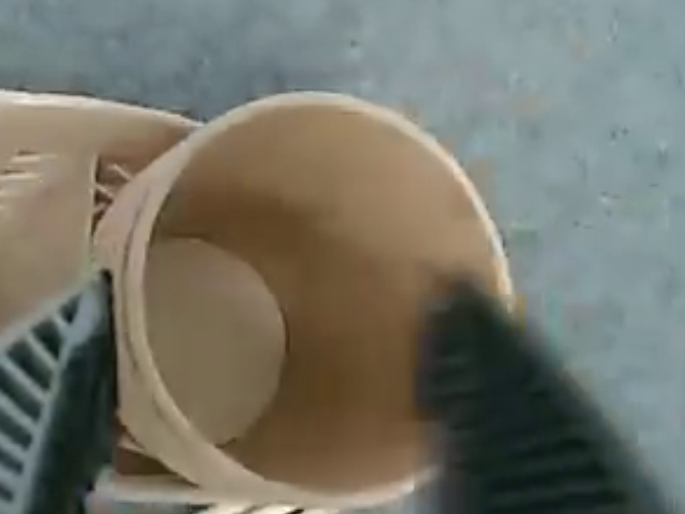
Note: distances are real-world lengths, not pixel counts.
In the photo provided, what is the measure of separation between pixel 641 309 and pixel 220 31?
212 mm

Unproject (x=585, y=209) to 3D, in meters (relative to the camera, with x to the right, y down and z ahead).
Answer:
(0.100, -0.021, 0.459)

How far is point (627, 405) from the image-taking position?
18.00 inches

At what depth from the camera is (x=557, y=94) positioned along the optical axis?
1.503 ft

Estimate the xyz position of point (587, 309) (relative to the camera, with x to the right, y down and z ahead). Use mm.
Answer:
(99, 21, 453)

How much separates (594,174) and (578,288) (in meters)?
0.050

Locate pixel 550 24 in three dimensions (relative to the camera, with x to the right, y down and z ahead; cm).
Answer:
(8.8, -9.9, 46.1)

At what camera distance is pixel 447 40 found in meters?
0.437

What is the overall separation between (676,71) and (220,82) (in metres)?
0.219

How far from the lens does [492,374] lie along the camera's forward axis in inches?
4.52

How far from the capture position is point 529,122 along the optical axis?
1.476 feet

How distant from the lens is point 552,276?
44.7 cm

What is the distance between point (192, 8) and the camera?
386mm

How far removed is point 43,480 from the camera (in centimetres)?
9.7

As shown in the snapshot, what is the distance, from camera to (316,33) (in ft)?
1.342

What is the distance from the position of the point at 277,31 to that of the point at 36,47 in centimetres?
9.4
